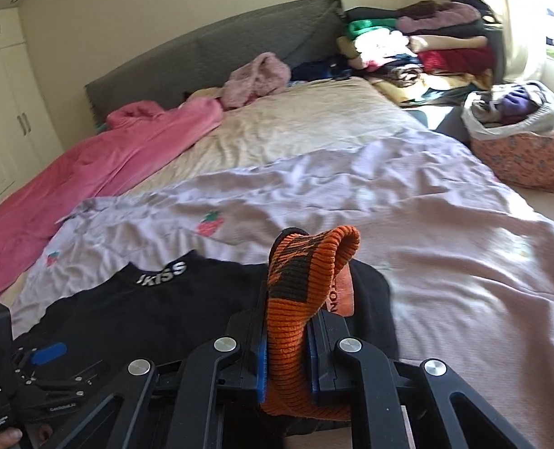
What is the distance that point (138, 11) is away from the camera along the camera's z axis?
1618 mm

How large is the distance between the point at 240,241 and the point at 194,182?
11.63 inches

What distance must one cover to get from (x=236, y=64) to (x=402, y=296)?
6.402ft

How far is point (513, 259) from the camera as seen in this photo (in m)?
0.242

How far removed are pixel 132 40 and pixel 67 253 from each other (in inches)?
84.23

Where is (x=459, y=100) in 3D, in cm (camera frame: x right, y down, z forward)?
(100.1, -68.7, 118.3)

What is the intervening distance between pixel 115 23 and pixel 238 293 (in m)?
2.652

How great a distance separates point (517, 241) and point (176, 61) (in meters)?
2.226

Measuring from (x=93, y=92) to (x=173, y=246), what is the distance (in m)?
2.285

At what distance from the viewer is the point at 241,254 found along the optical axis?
1.346 ft

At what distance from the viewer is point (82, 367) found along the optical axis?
0.273 metres

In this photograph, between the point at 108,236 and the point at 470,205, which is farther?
the point at 108,236

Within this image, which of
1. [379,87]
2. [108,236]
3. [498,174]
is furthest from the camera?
[379,87]

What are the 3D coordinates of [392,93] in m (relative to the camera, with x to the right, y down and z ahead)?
(0.607, -0.696, 1.266)

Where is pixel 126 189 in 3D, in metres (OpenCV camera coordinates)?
(-0.542, -0.125, 0.893)

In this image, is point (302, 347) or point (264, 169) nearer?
point (302, 347)

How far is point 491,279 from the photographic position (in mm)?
241

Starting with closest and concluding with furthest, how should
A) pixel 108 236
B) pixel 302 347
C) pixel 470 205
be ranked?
pixel 302 347 < pixel 470 205 < pixel 108 236

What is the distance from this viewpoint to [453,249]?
29.3 cm

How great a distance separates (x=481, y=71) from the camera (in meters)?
1.074

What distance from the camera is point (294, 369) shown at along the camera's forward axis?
0.262ft

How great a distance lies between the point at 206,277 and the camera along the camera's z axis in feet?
1.222

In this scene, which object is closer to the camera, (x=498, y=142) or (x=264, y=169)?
(x=264, y=169)
